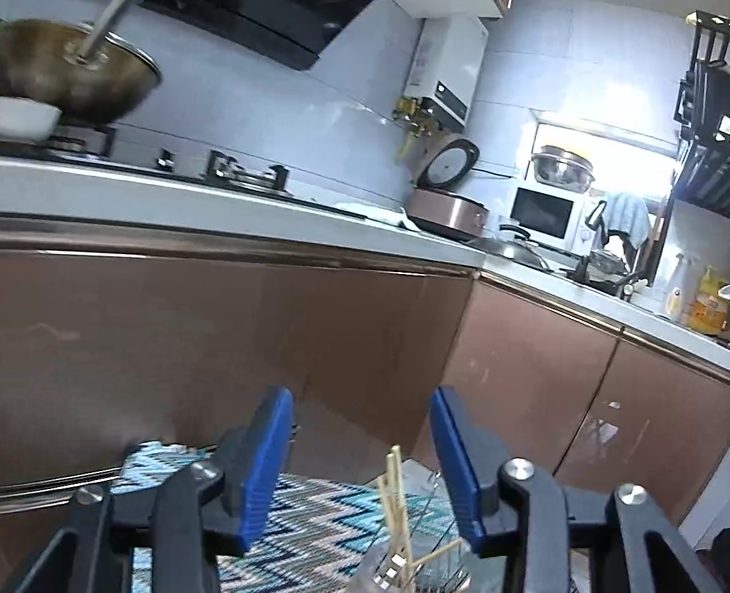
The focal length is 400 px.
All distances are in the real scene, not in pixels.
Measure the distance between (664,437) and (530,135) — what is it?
132.2cm

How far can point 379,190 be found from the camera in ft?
5.00

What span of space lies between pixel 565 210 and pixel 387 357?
40.52 inches

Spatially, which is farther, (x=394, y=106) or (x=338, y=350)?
(x=394, y=106)

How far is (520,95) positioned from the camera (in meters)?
1.52

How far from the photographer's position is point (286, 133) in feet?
3.62

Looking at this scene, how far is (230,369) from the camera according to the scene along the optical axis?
1.740ft

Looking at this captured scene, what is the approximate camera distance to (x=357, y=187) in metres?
1.43

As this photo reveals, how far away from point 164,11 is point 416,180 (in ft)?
3.79

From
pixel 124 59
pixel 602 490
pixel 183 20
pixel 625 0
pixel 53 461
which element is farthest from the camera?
pixel 625 0

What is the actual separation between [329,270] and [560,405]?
29.96 inches

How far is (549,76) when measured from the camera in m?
1.44

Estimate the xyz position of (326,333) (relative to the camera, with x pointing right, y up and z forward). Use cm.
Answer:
(-6.5, -6.3, 66.9)

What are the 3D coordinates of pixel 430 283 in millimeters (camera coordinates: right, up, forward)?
(151, 29, 904)

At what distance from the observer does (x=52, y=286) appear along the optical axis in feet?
0.99

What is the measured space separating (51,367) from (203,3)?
0.84 meters

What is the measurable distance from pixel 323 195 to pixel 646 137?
1.34 m

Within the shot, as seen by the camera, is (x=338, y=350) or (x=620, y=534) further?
(x=338, y=350)

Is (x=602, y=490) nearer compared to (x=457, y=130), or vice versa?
(x=602, y=490)

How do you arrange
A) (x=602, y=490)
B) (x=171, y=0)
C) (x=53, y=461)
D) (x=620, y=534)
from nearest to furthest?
1. (x=620, y=534)
2. (x=53, y=461)
3. (x=171, y=0)
4. (x=602, y=490)

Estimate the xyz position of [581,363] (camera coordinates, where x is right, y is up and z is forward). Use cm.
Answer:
(57.4, -17.9, 92.6)

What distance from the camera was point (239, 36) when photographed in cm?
81.6

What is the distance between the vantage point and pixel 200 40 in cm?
78.1
